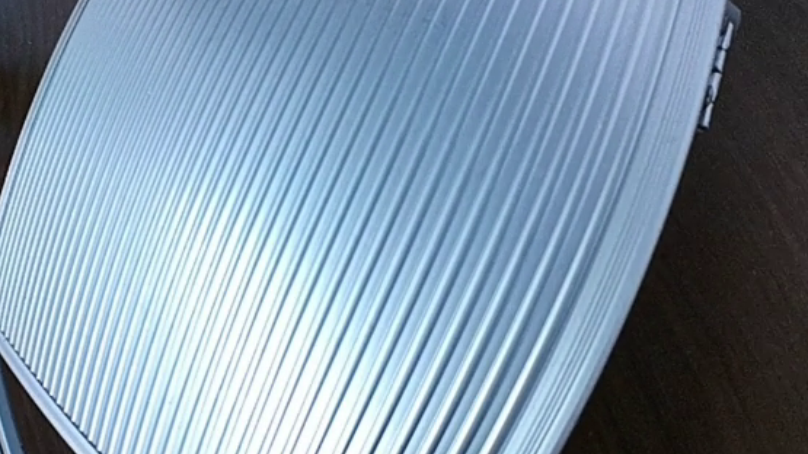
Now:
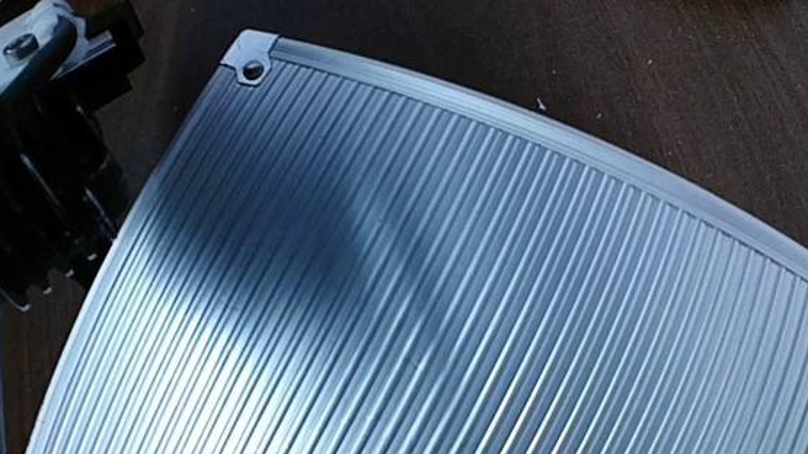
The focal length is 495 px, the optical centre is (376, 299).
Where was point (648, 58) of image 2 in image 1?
out of view
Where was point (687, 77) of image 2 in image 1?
out of view
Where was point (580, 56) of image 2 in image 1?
out of view
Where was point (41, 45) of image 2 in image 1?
moved
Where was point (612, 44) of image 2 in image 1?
out of view
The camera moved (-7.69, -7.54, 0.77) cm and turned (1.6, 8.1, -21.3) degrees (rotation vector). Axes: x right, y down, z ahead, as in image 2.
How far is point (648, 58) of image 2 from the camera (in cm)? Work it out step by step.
Match in image 1: out of view, so can't triangulate
Depth by eye ≈ 16.8 cm
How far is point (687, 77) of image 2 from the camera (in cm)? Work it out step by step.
Match in image 1: out of view, so can't triangulate
Depth by eye ≈ 16.3 cm
